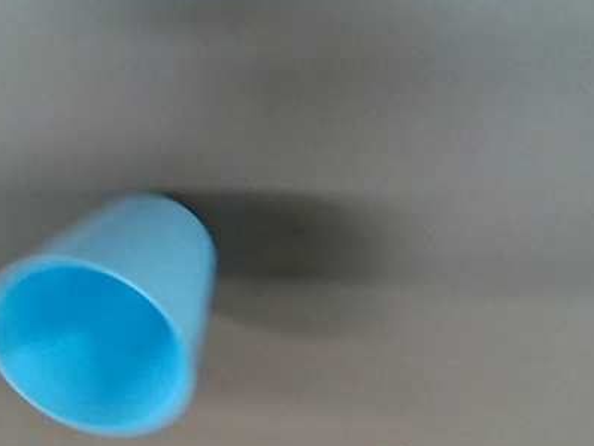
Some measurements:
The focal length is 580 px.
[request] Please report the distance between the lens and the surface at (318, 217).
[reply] About 0.269 meters
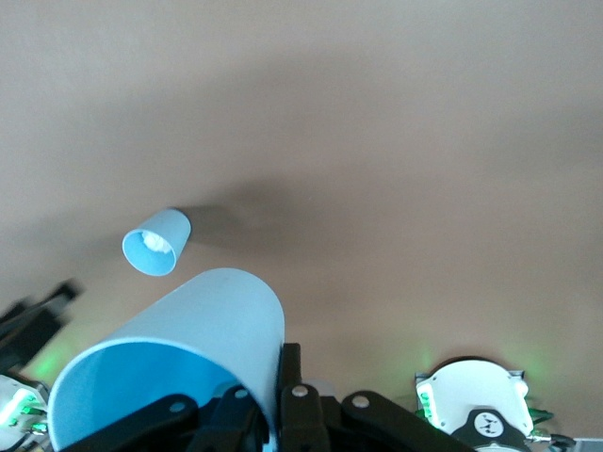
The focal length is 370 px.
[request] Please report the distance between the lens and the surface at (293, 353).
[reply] About 0.148 meters
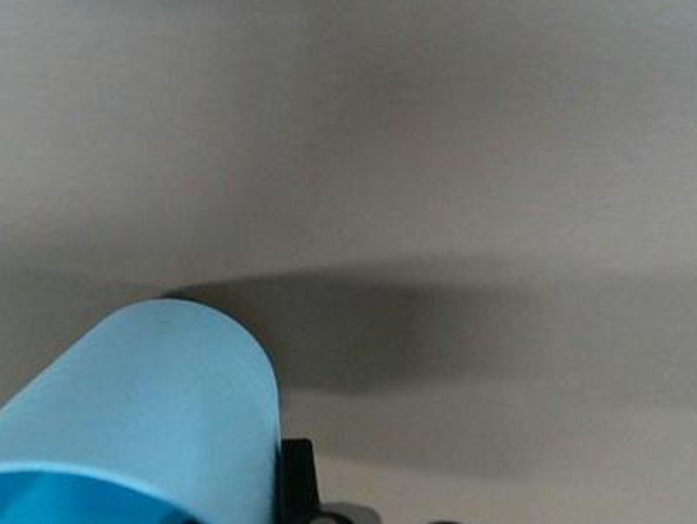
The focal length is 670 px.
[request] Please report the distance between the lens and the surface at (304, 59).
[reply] About 0.156 meters
